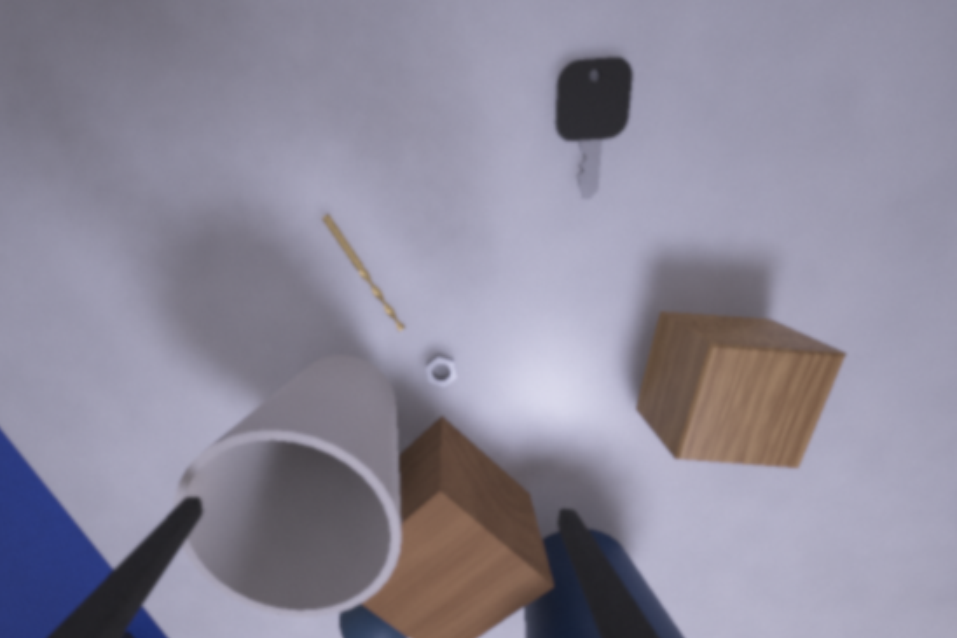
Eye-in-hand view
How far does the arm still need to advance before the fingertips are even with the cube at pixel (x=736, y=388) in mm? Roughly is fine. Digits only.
47

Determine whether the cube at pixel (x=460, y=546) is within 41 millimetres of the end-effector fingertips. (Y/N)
N

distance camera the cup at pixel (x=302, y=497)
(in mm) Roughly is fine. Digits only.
214

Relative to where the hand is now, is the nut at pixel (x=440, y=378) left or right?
right

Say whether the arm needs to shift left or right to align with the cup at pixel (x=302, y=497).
left

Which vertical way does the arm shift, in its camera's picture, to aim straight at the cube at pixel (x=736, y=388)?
up

